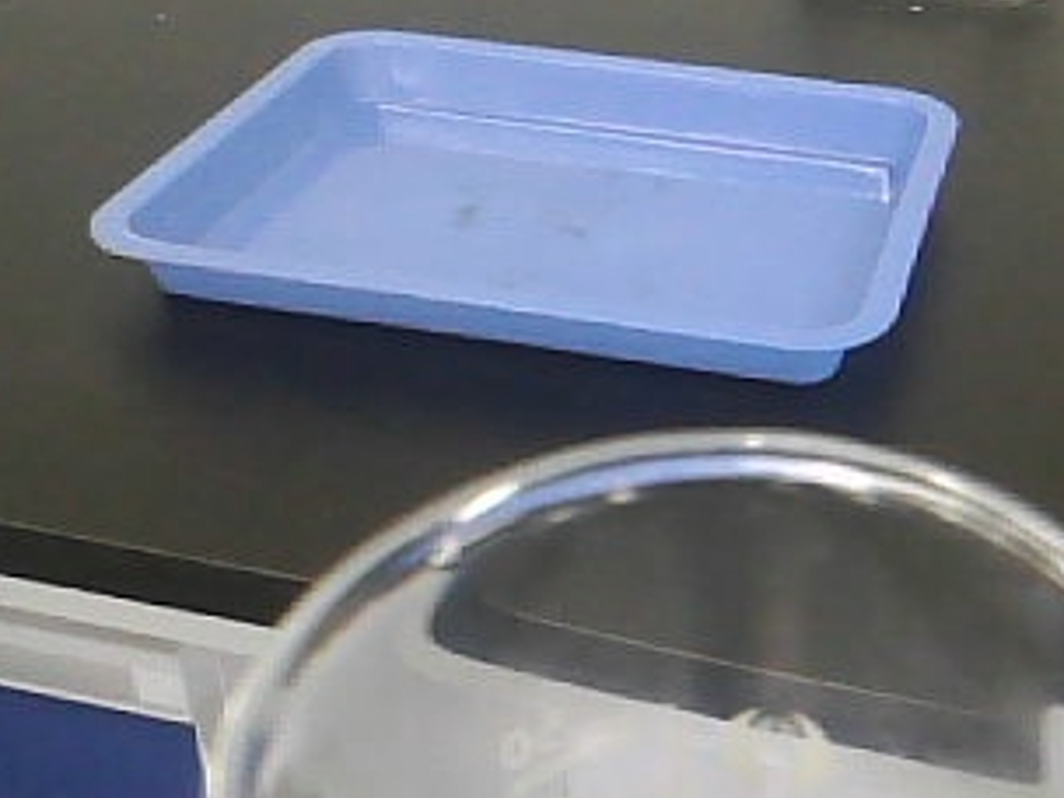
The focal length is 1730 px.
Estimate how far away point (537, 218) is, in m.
0.777
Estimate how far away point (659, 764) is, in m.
0.123
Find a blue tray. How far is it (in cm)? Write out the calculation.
Location: (509, 194)
Opposite edges: (166, 156), (917, 243)
Span in the image = sqrt((917 - 166)^2 + (243 - 156)^2) = 756 px
Actual span ≈ 32.4 cm
Distance = focal length * actual span / span in the image = 1730 * 32.4 / 756 = 74.1 cm
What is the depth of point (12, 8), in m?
0.975
